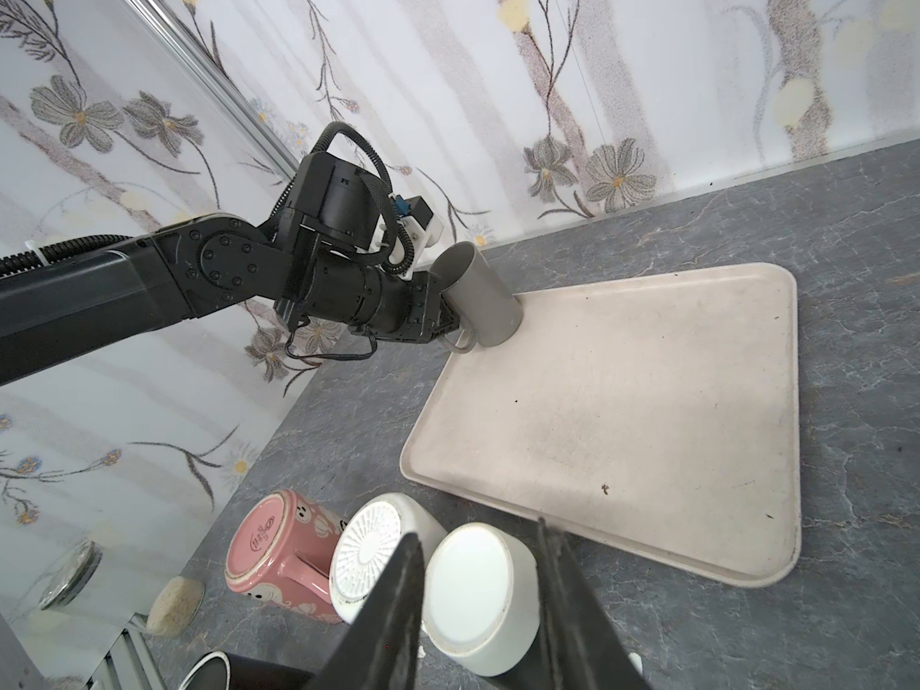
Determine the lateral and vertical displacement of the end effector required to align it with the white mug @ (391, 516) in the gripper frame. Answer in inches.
Move the gripper 2.7 inches to the left and 7.3 inches down.
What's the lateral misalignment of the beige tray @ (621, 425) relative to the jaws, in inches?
Roughly 5.3 inches to the right.
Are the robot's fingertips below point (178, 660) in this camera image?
Nope.
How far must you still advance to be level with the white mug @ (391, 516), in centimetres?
Around 16.3 centimetres to go.
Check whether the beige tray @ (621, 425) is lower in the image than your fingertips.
Nope.
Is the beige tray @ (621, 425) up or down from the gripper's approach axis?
Move down.
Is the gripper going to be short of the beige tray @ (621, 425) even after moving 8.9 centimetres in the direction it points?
Yep
